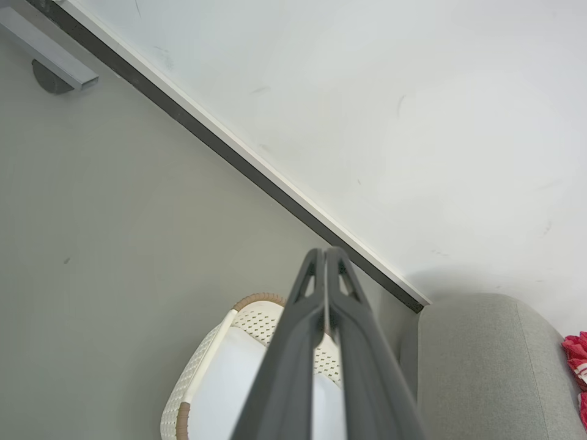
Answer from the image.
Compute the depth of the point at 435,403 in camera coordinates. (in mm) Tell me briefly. About 537mm.
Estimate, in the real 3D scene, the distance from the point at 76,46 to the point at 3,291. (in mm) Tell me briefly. Roughly 504mm in a straight line.
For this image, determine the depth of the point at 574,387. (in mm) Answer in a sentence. That's 467mm.
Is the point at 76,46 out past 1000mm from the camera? No.
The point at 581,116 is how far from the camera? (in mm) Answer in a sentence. Its depth is about 454mm.
